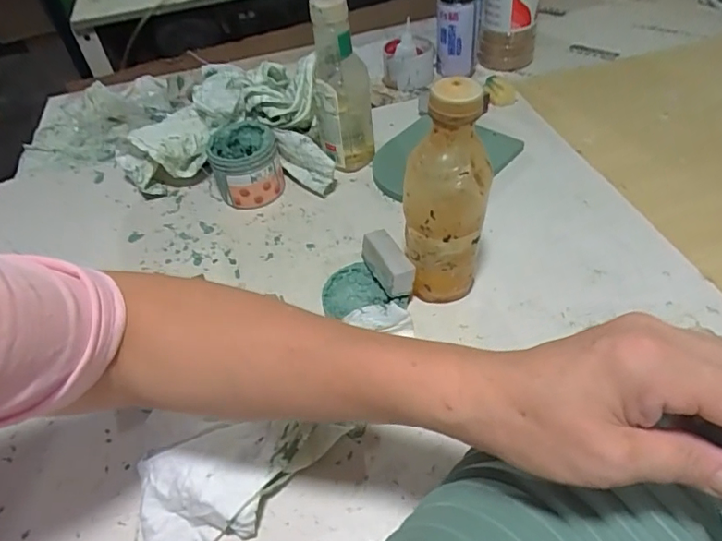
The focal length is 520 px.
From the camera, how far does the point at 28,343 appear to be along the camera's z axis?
0.764ft

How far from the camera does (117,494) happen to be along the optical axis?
407 millimetres

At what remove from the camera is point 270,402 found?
27.7cm

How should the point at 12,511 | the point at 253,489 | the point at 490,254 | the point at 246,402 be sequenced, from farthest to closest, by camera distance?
the point at 490,254
the point at 12,511
the point at 253,489
the point at 246,402

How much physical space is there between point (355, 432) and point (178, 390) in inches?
7.06

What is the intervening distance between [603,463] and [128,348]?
0.24 metres

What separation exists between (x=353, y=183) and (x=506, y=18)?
0.39 m

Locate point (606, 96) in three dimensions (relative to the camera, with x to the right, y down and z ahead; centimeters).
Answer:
(34.5, -24.5, 72.7)

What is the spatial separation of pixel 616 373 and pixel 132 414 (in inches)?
15.73

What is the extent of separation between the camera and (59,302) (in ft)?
0.82

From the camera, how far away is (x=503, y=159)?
644mm

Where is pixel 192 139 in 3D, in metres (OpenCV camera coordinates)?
(-0.212, -0.165, 0.648)

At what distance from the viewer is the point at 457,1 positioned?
2.471 ft

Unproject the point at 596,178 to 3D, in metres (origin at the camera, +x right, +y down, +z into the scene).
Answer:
(0.262, -0.102, 0.576)

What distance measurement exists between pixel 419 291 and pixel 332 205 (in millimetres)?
185

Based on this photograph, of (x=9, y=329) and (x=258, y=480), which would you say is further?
(x=258, y=480)

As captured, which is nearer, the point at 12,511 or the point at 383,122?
the point at 12,511

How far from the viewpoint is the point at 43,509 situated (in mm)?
403

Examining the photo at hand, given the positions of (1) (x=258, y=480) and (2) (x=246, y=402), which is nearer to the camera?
(2) (x=246, y=402)

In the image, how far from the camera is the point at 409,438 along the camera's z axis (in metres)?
0.41

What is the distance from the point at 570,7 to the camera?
973 mm

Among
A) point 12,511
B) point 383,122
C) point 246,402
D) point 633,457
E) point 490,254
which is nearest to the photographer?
point 633,457

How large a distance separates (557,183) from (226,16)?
1.04 m
